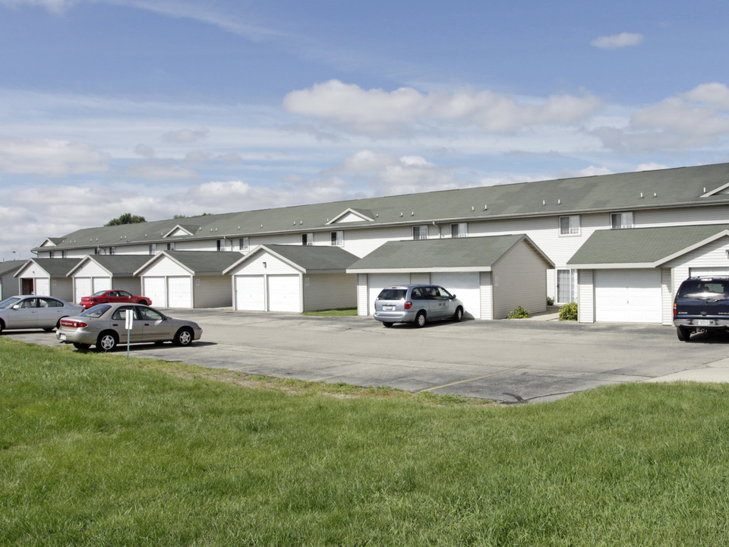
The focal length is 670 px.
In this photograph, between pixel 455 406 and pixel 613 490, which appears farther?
pixel 455 406

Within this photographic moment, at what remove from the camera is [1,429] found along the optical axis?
837 centimetres

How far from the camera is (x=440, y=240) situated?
36.7 m

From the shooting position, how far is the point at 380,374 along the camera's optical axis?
47.2 feet

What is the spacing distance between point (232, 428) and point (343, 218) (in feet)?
130

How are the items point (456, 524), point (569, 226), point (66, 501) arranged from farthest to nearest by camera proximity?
point (569, 226), point (66, 501), point (456, 524)

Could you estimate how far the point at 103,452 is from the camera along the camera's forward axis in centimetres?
730

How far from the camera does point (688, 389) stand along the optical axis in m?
10.3

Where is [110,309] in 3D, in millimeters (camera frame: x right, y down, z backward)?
(-7515, 1072, -20526)

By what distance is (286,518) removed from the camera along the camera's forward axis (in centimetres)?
500

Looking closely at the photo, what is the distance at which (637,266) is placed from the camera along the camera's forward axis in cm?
2568

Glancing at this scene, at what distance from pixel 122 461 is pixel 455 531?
378 cm

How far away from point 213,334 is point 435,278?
11835 mm

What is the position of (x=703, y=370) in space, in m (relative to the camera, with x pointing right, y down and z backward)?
(6.93, 1.98, -13.38)

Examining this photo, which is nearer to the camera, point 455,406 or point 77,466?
point 77,466

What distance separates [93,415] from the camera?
29.5 feet

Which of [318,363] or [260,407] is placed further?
[318,363]

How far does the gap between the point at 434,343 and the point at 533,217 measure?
63.0 ft

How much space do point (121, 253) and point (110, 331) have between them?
48724mm

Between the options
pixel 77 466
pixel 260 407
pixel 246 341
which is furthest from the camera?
pixel 246 341

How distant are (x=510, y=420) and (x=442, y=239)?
28.7m

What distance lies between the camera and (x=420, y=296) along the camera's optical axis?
28.1 m

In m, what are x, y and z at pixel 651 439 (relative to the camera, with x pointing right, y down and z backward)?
(3.00, 1.74, -6.87)
